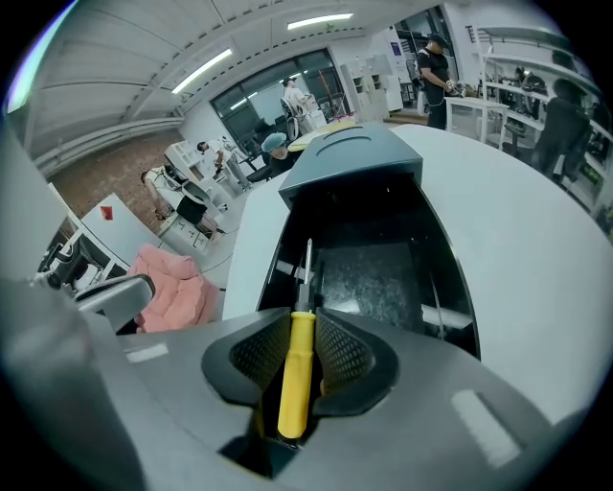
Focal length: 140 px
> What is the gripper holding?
A yellow-handled screwdriver
> what is distance of the spot at pixel column 218, row 167 to the camera
Report lengths in feet.
The camera is 8.5 ft from the spot at pixel column 218, row 167.
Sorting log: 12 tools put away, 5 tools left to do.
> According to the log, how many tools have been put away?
12 tools
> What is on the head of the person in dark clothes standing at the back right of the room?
A dark cap
> Estimate how far the spot at column 383, row 278 lies from the spot at pixel column 332, row 151 in the physical scene. Report lengths in feet.
Estimated: 0.6 ft.
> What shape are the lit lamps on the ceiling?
They are long, straight and narrow.
